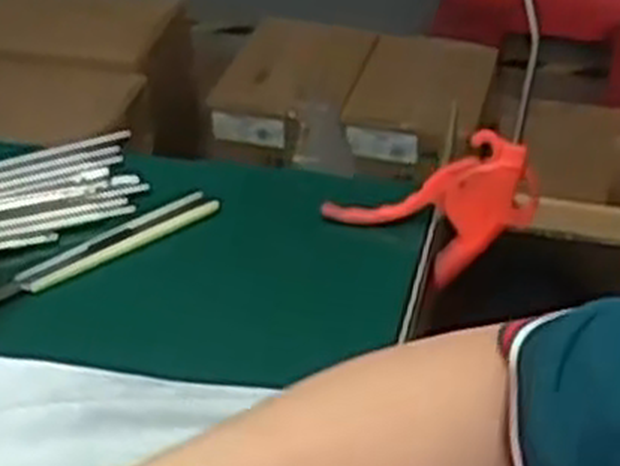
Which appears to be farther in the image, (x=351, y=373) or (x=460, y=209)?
(x=460, y=209)

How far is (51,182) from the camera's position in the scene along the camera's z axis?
2.401 feet

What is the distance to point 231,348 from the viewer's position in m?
0.699

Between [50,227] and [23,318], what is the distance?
0.068 metres

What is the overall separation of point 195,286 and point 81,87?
0.903 meters

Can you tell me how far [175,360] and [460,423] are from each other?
1.148ft

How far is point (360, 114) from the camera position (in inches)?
57.95

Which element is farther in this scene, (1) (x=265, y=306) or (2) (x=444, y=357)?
(1) (x=265, y=306)

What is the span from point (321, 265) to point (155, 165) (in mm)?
135

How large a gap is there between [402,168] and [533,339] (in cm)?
106.8

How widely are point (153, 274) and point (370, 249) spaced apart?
13.0cm

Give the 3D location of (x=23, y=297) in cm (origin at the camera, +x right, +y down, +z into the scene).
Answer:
(-16.2, 3.7, 65.9)

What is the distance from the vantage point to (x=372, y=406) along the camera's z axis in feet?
1.180

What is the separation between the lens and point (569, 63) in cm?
224.2

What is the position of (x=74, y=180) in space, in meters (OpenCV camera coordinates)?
(-0.148, -0.033, 0.735)

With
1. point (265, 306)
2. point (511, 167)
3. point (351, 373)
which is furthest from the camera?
point (265, 306)

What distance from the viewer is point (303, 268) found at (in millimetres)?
687

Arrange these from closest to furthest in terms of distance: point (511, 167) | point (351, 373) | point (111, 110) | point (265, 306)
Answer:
point (351, 373) → point (511, 167) → point (265, 306) → point (111, 110)

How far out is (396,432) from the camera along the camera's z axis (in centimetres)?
36.0

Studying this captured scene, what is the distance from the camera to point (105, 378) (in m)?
0.580

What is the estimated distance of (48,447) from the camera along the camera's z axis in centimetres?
54.7

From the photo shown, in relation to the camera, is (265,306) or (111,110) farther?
(111,110)

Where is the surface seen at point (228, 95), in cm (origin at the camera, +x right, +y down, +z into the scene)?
(-10.5, -17.9, 150.4)
